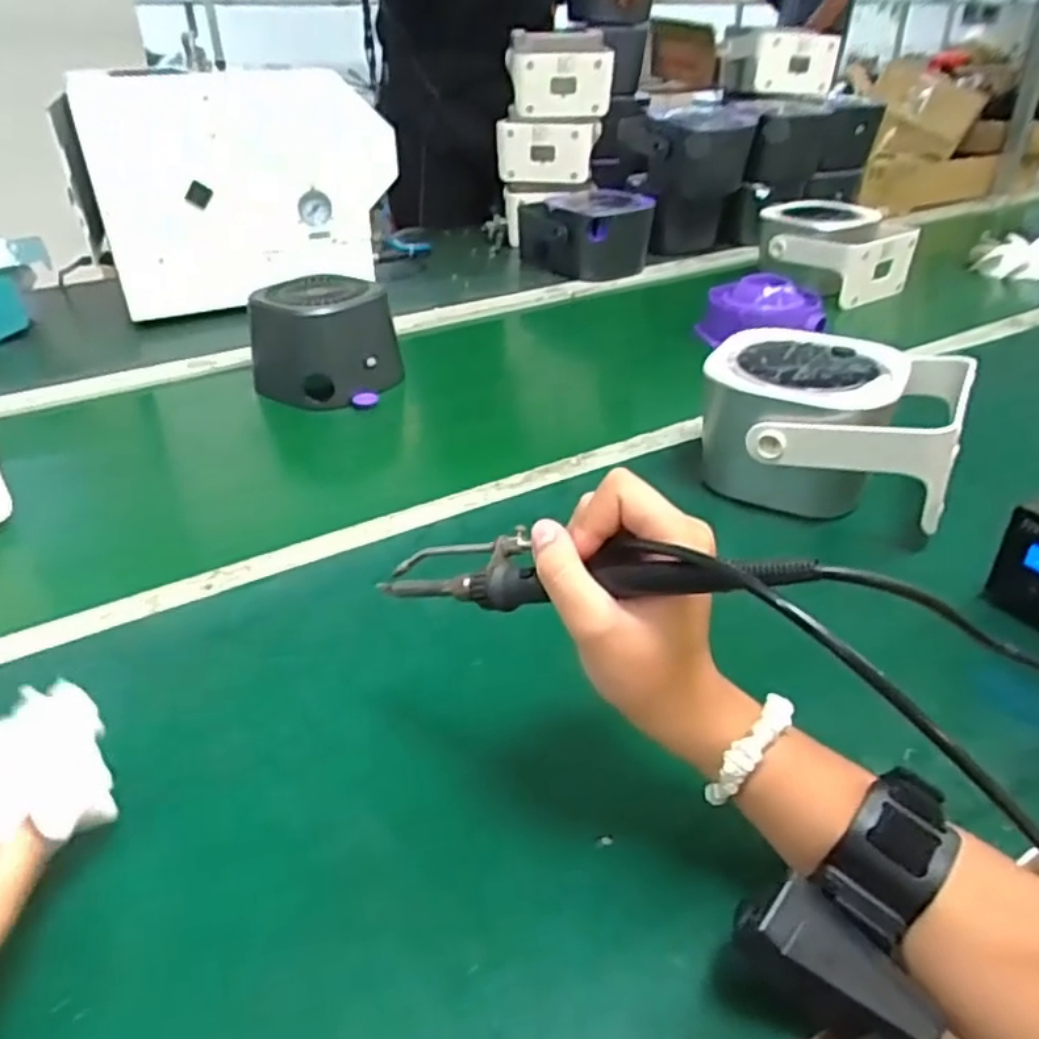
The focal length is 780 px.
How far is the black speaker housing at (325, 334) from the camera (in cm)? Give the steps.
Opposite edges: (250, 345), (399, 345)
Real span parallel to the image plane ≈ 15.9 cm
Apparent span = 399 − 250 = 149 px
Depth = focal length × real span ÷ apparent span = 780 × 15.9 ÷ 149 = 83.2 cm
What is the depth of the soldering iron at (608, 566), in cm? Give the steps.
Opposite edges: (393, 596), (794, 563)
Real span parallel to the image plane ≈ 16.8 cm
Apparent span = √((794 − 393)² + (596 − 563)²) = 402 px
Depth = focal length × real span ÷ apparent span = 780 × 16.8 ÷ 402 = 32.6 cm
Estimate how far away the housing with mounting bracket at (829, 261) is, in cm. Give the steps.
Opposite edges: (759, 229), (908, 275)
Real span parallel to the image plane ≈ 22.9 cm
Apparent span = √((908 − 759)² + (275 − 229)²) = 156 px
Depth = focal length × real span ÷ apparent span = 780 × 22.9 ÷ 156 = 114.5 cm
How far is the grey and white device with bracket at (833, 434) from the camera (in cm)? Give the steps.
Opposite edges: (704, 408), (959, 450)
Real span parallel to the image plane ≈ 20.5 cm
Apparent span = √((959 − 704)² + (450 − 408)²) = 258 px
Depth = focal length × real span ÷ apparent span = 780 × 20.5 ÷ 258 = 62.0 cm
